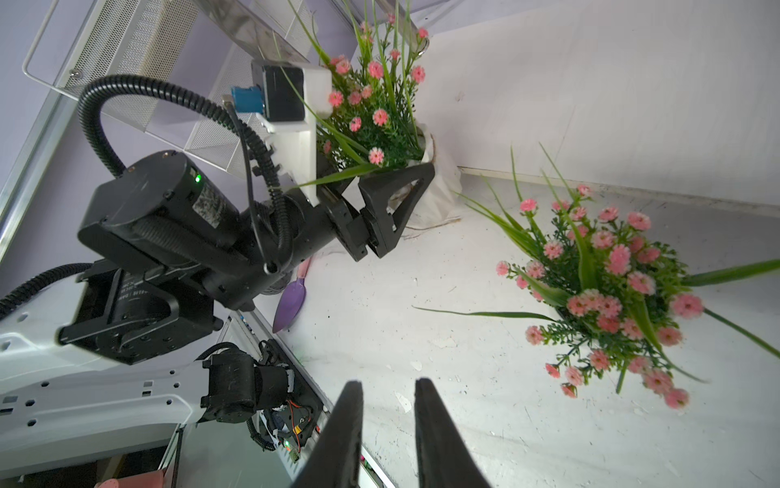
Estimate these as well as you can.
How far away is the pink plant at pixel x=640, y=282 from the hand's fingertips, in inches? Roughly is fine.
5 inches
